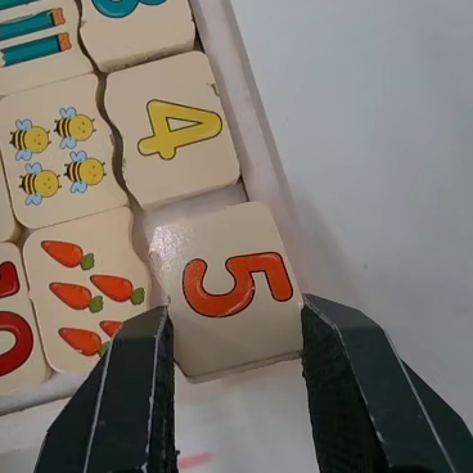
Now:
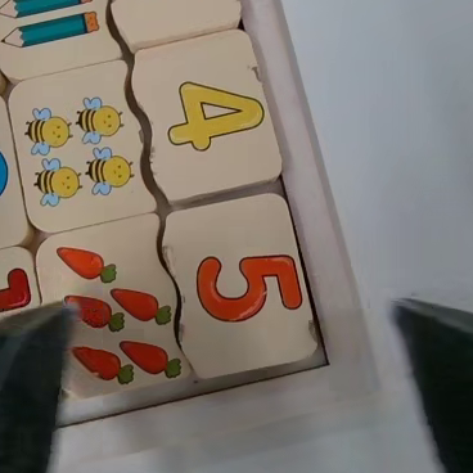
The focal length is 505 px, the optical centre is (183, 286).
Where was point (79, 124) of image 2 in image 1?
[56, 131]
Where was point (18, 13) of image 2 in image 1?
[0, 37]
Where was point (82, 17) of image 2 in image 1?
[56, 38]
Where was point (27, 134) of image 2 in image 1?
[11, 142]
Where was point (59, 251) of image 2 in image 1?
[43, 244]
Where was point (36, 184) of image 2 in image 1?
[21, 186]
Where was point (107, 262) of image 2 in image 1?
[86, 252]
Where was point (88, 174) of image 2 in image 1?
[66, 175]
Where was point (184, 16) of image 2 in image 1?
[145, 32]
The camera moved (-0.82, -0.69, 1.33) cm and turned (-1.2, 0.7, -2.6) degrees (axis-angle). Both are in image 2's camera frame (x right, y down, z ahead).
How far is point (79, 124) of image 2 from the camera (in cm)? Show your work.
Same point in image 1: (56, 131)
Lens distortion: small
With the camera's turn undone = (56, 131) rotated by (1.2, -0.7, 2.6) degrees = (56, 113)
Parallax in x = 56 − 79 = -23 px
Pixels from centre = 56 − 183 = -127 px
Depth = (focal length × move right − pixels from centre × move ahead) / parallax = (505 × (-0.82) − (-127) × 1.33) / (-23) = (-414.1 − (-168.91)) / (-23) = -245.19 / (-23) = 10.7 cm
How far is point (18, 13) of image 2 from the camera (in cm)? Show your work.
Same point in image 1: (0, 37)
Lens distortion: small
With the camera's turn undone = (0, 37) rotated by (1.2, -0.7, 2.6) degrees = (3, 14)
Parallax in x = 3 − 18 = -15 px
Pixels from centre = 3 − 183 = -180 px
Depth = (focal length × move right − pixels from centre × move ahead) / parallax = (505 × (-0.82) − (-180) × 1.33) / (-15) = (-414.1 − (-239.4)) / (-15) = -174.7 / (-15) = 11.6 cm
